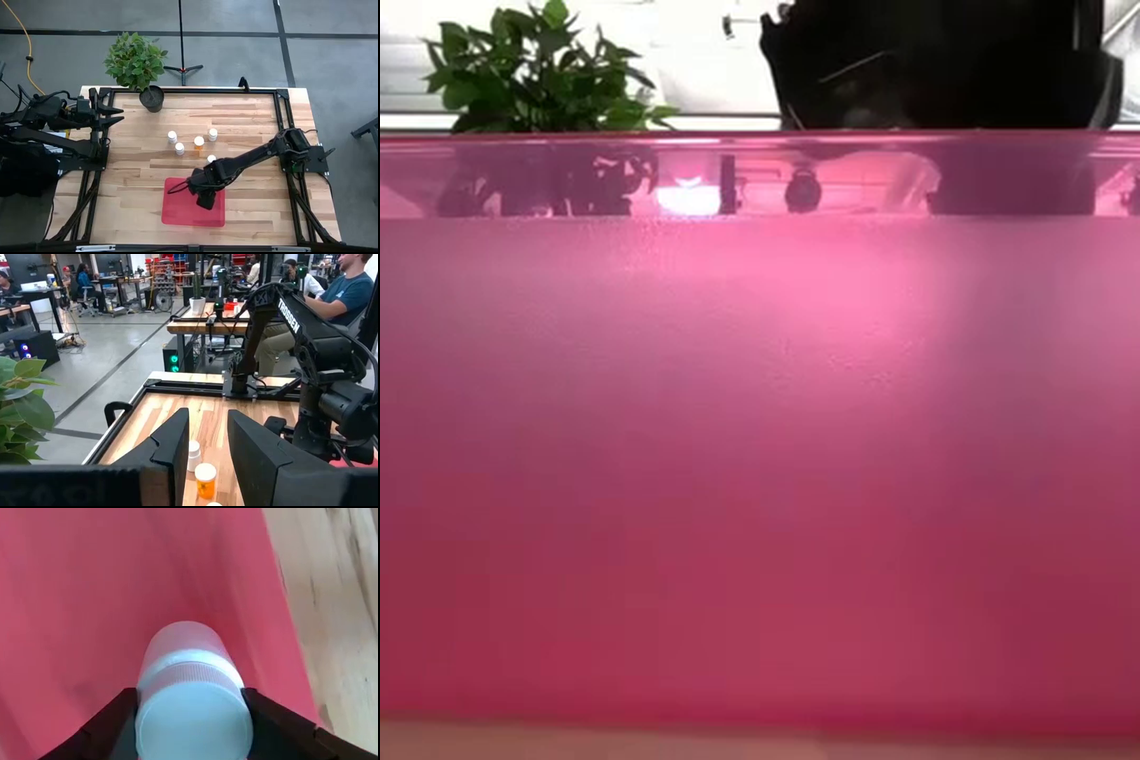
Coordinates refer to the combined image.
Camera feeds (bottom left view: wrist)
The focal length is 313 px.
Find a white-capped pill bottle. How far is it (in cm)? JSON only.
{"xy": [189, 709], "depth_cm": 8.7}
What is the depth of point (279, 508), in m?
0.148
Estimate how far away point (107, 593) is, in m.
0.166
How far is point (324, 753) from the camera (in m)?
0.062
